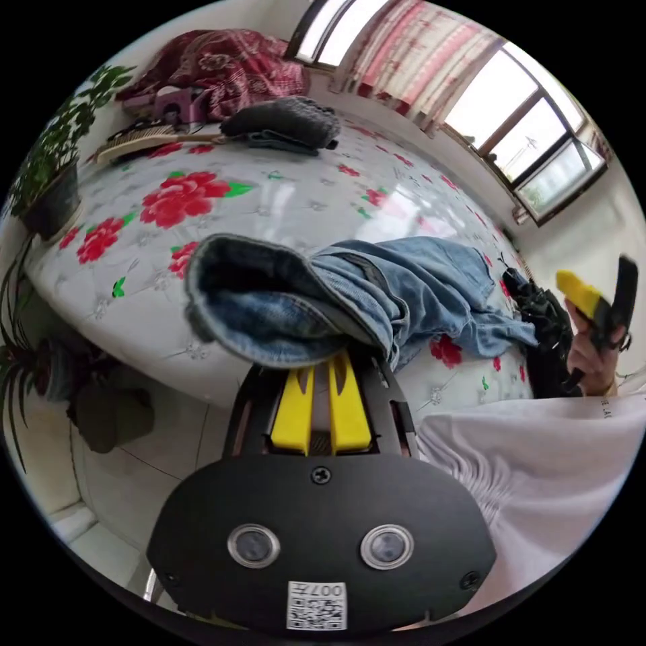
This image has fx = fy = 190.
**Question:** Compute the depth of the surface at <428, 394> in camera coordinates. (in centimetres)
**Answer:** 26.6 cm.

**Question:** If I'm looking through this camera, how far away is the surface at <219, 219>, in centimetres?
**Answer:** 25.2 cm.

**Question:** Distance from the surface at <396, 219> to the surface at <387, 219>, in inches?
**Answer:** 1.5 in.

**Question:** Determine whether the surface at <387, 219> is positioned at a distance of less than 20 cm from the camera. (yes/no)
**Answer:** No.

